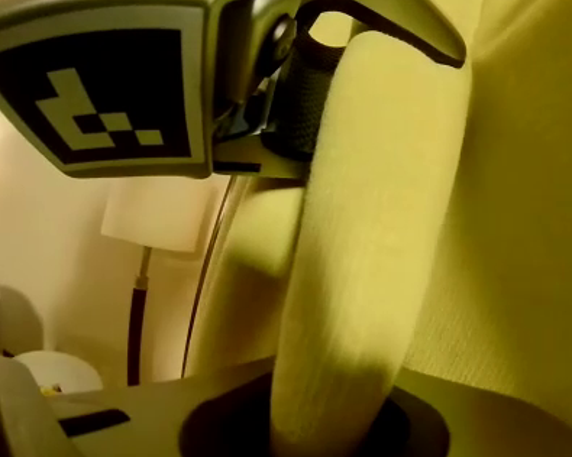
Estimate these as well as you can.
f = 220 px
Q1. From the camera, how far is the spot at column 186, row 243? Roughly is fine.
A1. 0.94 m, roughly.

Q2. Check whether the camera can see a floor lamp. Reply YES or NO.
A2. YES

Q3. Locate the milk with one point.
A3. I can't find the milk in this picture.

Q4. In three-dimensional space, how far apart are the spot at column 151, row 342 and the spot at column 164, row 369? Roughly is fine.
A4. I'd say 0.17 m.

